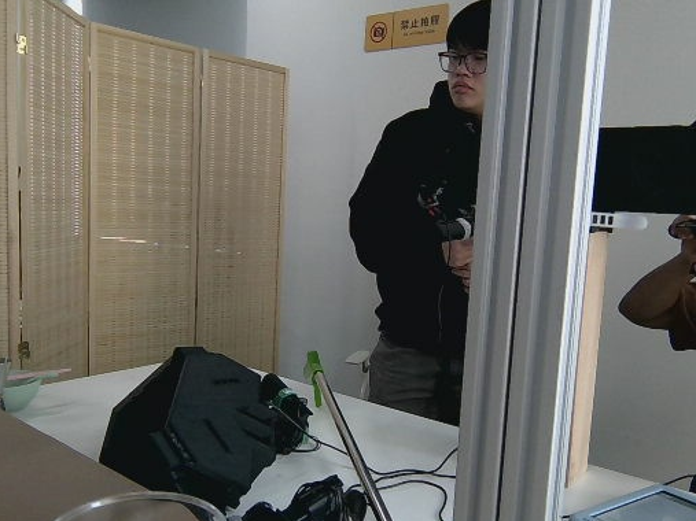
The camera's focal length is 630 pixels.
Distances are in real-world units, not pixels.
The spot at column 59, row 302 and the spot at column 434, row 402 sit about one hundred fifteen centimetres from each other.
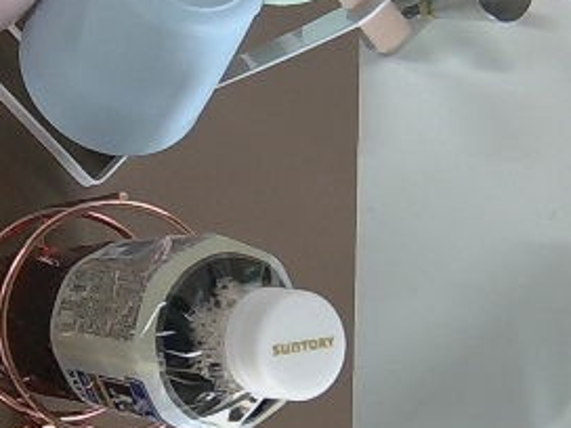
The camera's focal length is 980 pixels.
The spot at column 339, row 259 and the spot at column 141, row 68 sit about twenty-three centimetres from each other.
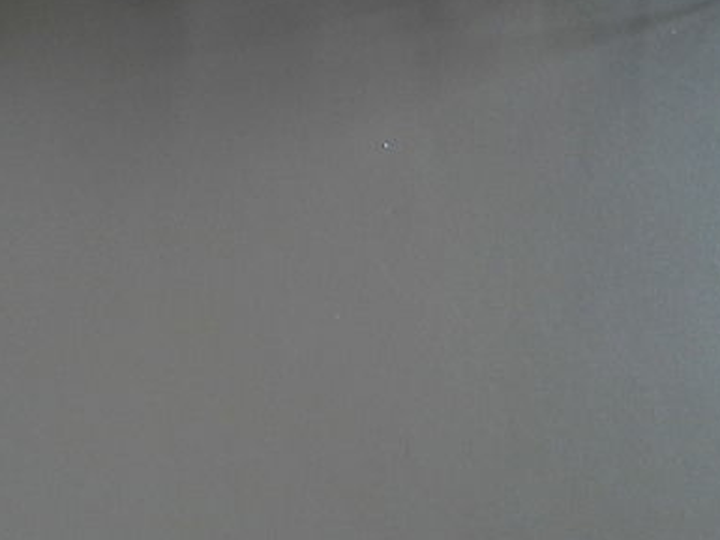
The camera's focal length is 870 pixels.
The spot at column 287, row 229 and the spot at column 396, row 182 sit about five centimetres from each other.
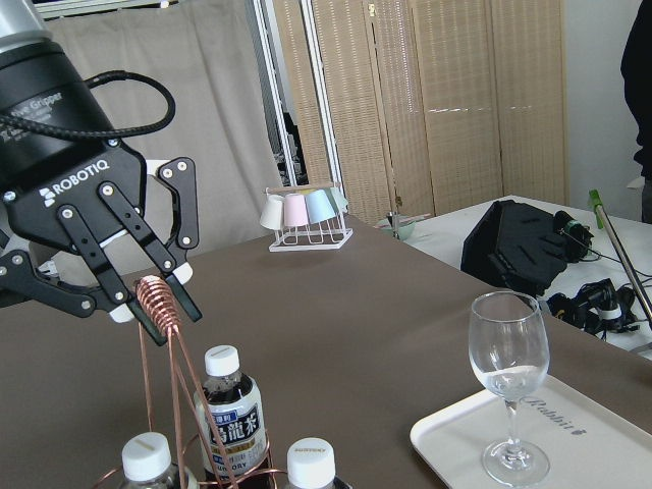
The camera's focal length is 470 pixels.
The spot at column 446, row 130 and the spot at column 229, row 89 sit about one hundred eight centimetres from each other.
